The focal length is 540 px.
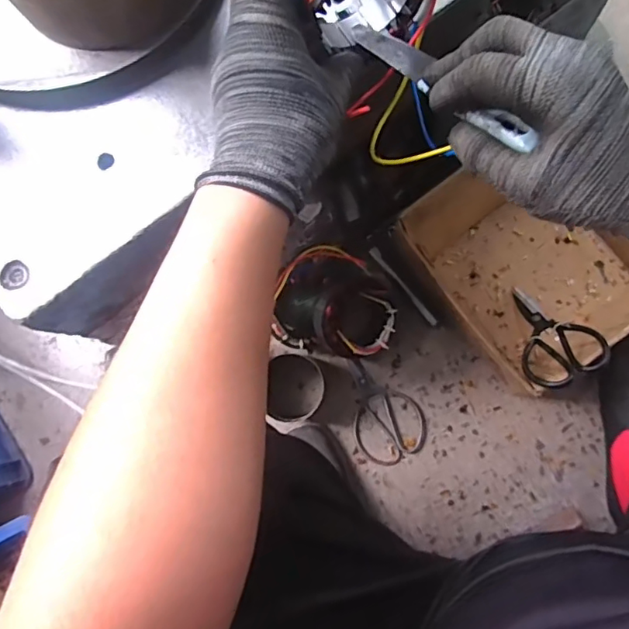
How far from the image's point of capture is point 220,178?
309mm

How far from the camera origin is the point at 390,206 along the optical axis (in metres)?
0.791

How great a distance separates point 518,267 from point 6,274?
654mm

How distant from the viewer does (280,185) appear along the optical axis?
30.6cm

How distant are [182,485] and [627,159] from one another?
266 mm

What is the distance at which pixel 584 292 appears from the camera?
783 millimetres

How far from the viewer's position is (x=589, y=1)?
24.37 inches

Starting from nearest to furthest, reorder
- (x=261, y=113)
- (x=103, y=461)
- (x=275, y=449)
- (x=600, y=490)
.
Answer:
(x=103, y=461)
(x=261, y=113)
(x=275, y=449)
(x=600, y=490)

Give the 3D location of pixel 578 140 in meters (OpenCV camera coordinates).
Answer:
(0.129, -0.085, 0.242)

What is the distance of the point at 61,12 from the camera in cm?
36.2

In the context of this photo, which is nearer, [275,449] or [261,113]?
[261,113]

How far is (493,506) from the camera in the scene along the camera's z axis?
77.8 centimetres

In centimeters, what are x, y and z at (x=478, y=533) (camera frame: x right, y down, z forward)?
(23.3, 30.2, 77.5)

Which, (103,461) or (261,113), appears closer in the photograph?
(103,461)

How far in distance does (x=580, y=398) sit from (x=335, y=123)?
63.8cm

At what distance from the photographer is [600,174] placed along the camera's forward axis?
0.817 feet

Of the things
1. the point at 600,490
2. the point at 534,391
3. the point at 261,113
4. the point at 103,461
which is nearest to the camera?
the point at 103,461

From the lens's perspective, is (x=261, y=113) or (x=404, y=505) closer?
(x=261, y=113)

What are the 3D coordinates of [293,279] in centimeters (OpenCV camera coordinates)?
(-2.6, -5.2, 76.5)

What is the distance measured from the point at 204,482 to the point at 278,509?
105 millimetres

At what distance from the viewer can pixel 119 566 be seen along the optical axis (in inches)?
9.81

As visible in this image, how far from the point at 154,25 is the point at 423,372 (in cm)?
58.9

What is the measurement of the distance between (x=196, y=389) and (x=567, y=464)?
2.210ft
